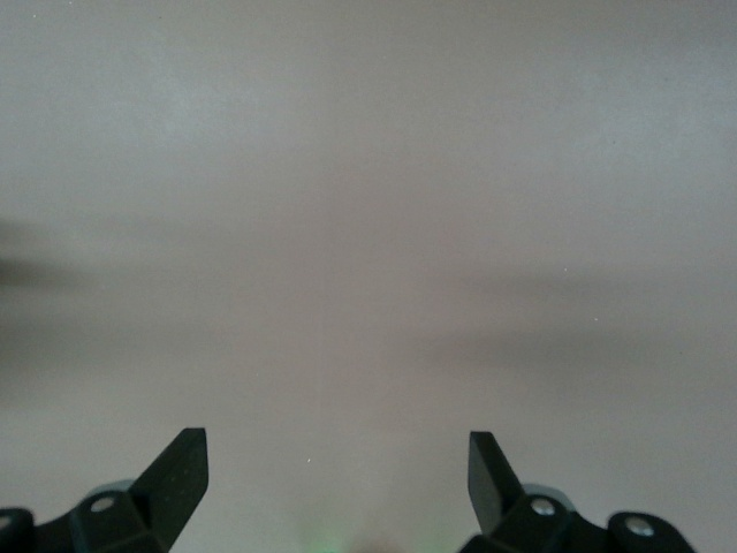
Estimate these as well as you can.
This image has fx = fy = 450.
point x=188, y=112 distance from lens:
50.9 centimetres
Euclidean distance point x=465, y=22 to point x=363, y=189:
21.4 centimetres
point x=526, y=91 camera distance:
50.2 centimetres
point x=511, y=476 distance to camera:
11.9 centimetres
